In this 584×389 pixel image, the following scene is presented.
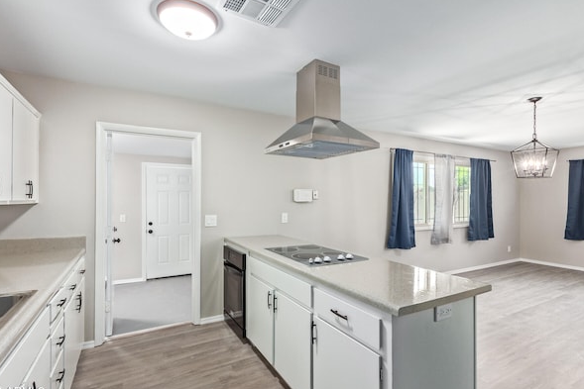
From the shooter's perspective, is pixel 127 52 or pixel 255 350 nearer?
pixel 127 52

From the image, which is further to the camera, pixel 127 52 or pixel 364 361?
pixel 127 52

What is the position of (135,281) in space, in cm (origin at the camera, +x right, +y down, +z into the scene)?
(-258, 144, 486)

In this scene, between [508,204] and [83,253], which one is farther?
[508,204]

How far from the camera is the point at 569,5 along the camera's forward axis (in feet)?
5.34

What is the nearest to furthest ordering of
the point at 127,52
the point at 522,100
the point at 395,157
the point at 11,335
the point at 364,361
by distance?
the point at 11,335 → the point at 364,361 → the point at 127,52 → the point at 522,100 → the point at 395,157

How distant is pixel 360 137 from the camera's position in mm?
2251

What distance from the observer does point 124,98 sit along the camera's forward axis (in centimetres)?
291

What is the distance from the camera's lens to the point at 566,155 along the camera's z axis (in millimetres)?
5967

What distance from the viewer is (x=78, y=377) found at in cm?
224

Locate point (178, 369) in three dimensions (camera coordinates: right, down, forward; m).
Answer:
(-0.91, 1.41, 2.36)

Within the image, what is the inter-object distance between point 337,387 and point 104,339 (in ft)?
7.87

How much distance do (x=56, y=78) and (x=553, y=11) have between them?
3.70 metres

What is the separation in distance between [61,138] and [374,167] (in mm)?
3800

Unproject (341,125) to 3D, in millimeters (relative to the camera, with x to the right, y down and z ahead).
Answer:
(396, -552, 2362)

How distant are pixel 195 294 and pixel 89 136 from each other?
74.0 inches

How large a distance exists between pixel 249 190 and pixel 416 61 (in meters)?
2.14

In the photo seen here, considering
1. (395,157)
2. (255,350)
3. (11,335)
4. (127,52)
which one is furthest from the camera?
(395,157)

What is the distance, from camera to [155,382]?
2.20 metres

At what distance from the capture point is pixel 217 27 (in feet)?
6.11

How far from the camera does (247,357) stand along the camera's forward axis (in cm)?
253

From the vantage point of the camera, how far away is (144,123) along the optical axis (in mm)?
2989

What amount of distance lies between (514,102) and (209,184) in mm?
3435
